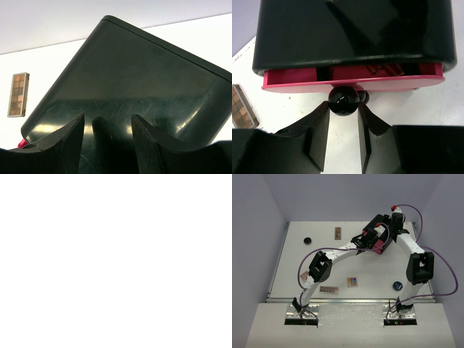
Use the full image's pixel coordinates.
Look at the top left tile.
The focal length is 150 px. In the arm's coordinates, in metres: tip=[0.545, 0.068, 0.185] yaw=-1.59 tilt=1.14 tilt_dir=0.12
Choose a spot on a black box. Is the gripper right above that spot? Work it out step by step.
Black box: at (146, 74)
Spot straight below the gripper: (112, 119)
Gap right in the image: about 0.040 m
Gap up in the image: about 0.047 m
Image right, in the arm's axes = (cos(yaw), sin(yaw)) = (cos(-1.59), sin(-1.59)) = (-0.019, -1.000)
Image up, in the arm's axes = (-sin(yaw), cos(yaw)) = (1.000, -0.019)
Move = gap right * image right + gap up * image up = 0.040 * (-0.019, -1.000) + 0.047 * (1.000, -0.019) = (0.046, -0.041) m
New position = tip + move = (0.545, 0.068) + (0.046, -0.041) = (0.591, 0.027) m
Length of the move = sqrt(0.046^2 + (-0.041)^2) = 0.062 m
Lined up (within 0.02 m)? 0.062 >= 0.02, so no
